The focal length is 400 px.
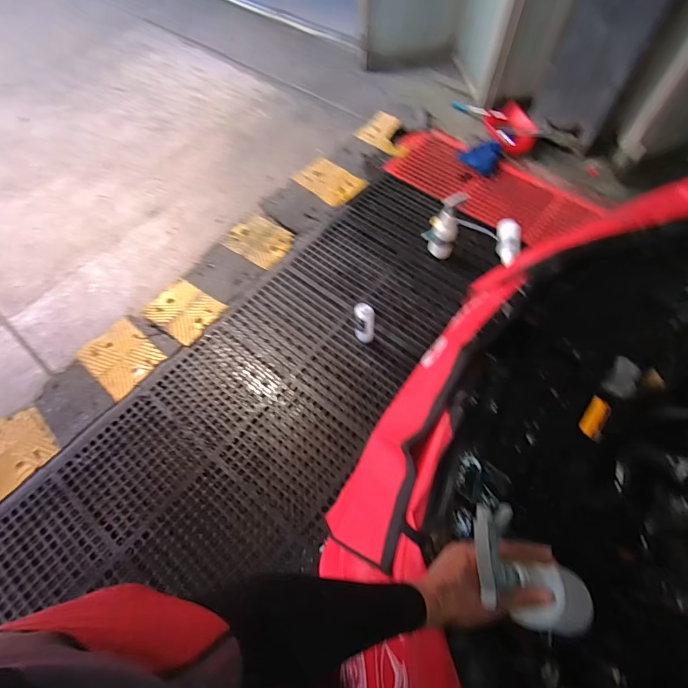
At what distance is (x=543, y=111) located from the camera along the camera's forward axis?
2.012 m

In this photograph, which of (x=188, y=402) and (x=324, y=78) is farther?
(x=324, y=78)

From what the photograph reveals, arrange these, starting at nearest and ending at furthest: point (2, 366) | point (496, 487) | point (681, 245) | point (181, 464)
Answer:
point (496, 487) < point (681, 245) < point (181, 464) < point (2, 366)

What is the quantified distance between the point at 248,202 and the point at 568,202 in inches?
61.98

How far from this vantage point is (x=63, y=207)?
1.955 meters

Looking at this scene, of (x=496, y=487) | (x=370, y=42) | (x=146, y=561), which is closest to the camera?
(x=496, y=487)

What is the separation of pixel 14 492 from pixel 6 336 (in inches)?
26.69

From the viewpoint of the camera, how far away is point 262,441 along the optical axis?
55.82 inches

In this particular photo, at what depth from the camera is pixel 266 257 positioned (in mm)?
1781

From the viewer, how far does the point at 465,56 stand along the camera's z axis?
214.0 centimetres

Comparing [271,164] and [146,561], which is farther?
[271,164]

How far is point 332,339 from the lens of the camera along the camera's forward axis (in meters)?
1.593

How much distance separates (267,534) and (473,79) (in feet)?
7.813

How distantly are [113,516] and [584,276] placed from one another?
59.85 inches

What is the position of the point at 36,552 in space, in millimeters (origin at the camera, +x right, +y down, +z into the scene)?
(-971, 658, 1249)

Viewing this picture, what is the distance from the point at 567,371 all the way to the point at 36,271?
214.6 cm

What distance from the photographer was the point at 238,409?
1470 mm

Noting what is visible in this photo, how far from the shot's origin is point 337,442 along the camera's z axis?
1.405m

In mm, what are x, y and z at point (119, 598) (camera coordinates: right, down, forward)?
(-149, 169, 262)

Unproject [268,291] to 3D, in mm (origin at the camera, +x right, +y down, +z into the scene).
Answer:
(-329, -228, 1721)

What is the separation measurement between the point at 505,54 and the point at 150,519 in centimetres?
256.0

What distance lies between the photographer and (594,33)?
1.754 m

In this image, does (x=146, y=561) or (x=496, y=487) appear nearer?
(x=496, y=487)
